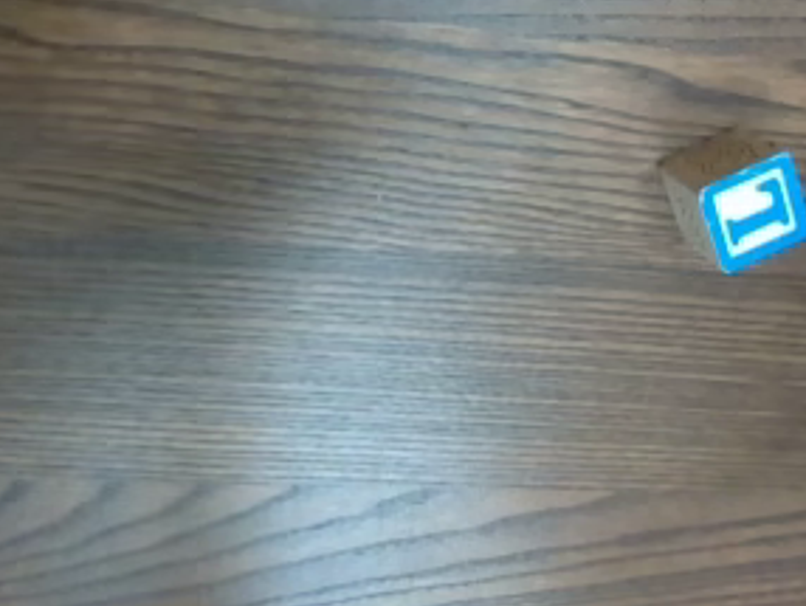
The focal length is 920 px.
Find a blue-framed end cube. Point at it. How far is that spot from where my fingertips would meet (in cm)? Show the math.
Where the fingertips would meet: at (372, 523), depth ≈ 9.5 cm
Blue-framed end cube: at (756, 209), depth ≈ 27.5 cm
Ahead = object depth − fingertip depth = 27.5 − 9.5 = 18.0 cm
Right of the fingertips ≈ 11.4 cm
Down from the fingertips ≈ -3.1 cm
Total distance = √(ahead² + right² + down²) = √(18.0² + 11.4² + (-3.1)²) = 21.5 cm
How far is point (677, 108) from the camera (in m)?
0.294
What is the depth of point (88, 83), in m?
0.270
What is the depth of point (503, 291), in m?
0.308
